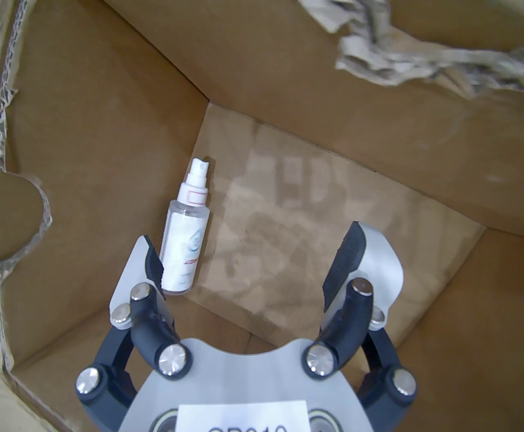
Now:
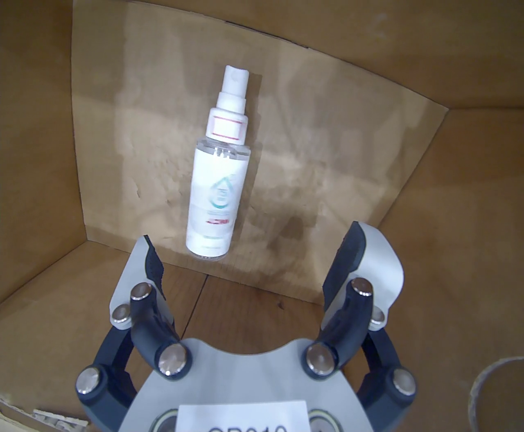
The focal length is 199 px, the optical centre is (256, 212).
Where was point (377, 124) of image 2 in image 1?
[426, 220]
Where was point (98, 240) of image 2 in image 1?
hidden
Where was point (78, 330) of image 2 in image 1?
hidden
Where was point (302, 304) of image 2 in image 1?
hidden
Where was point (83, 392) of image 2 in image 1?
on the gripper
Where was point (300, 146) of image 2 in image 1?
hidden
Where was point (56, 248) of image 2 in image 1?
hidden
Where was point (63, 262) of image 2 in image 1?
hidden
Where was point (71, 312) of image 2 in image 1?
hidden
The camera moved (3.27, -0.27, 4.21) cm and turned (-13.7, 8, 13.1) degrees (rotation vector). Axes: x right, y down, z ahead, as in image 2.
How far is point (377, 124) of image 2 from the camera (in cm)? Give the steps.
In image 1: (426, 220)
Lens distortion: too large to triangulate
Depth by eye ≈ 14.2 cm
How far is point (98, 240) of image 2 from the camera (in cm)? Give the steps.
In image 1: hidden, so can't triangulate
Depth by eye ≈ 21.0 cm
